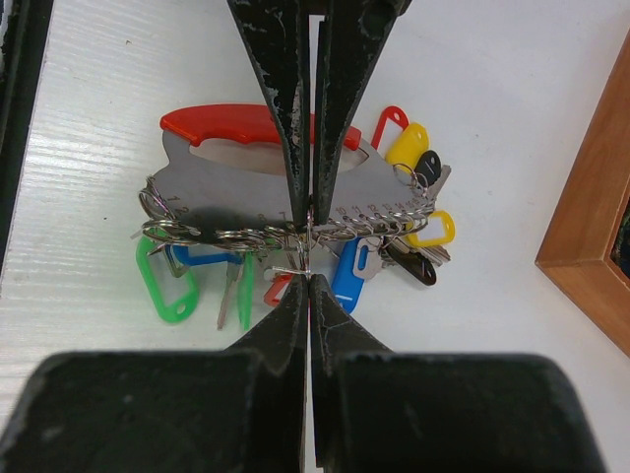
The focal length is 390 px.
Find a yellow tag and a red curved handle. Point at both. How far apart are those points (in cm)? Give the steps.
Yellow tag: pixel (406, 152), depth ≈ 24.4 cm
Red curved handle: pixel (246, 123), depth ≈ 19.8 cm
Offset across the image ≈ 9.3 cm
Depth offset = 24.4 − 19.8 = 4.6 cm
Total distance = √(offset across the image² + depth offset²) = √(9.3² + 4.6²) = 10.4 cm
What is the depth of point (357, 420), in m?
0.031
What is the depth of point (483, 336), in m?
0.262
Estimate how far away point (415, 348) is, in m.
0.239
